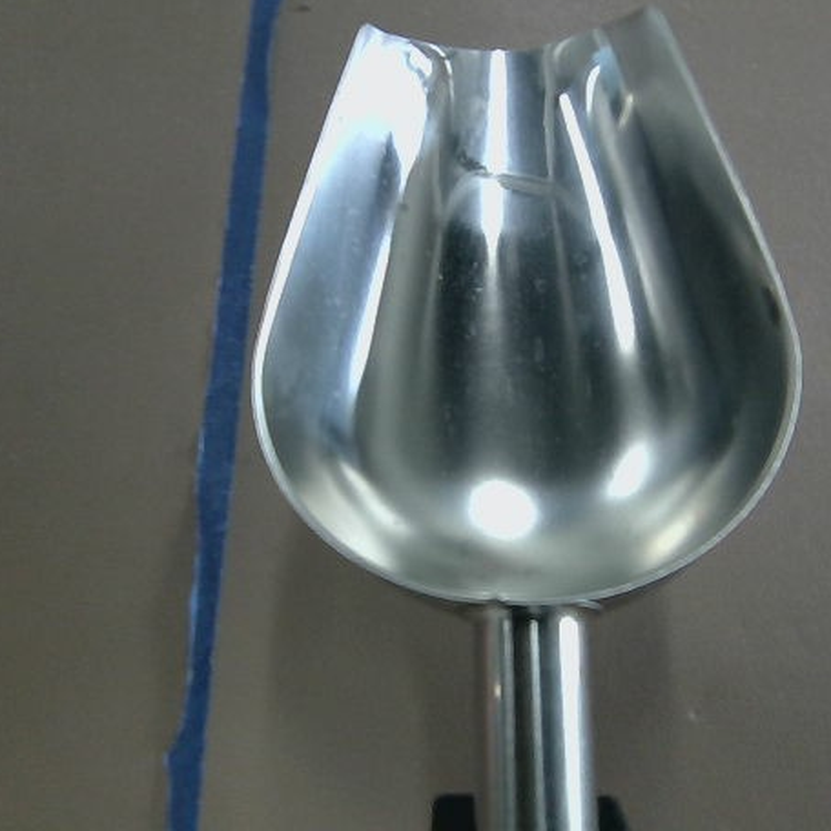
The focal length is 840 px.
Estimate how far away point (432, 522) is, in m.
0.151
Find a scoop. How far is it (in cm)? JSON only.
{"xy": [529, 374], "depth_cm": 16.5}
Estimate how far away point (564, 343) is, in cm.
16.7
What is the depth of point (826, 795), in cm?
19.8
